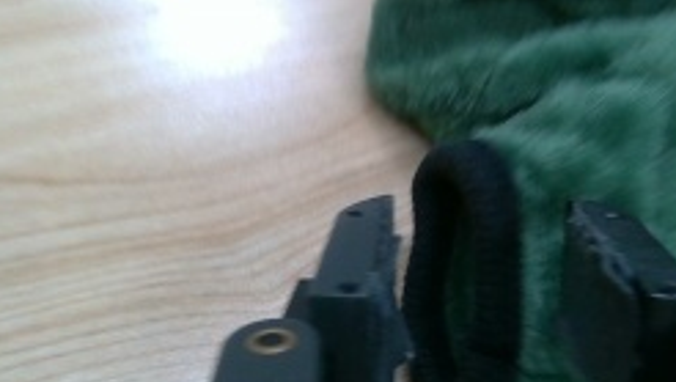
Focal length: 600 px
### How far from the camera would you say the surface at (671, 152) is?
Roughly 5.0 in.

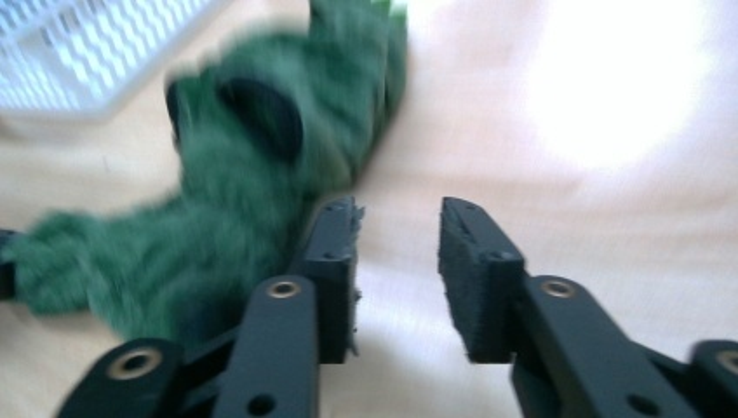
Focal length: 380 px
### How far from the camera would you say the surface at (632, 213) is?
Roughly 6.3 in.

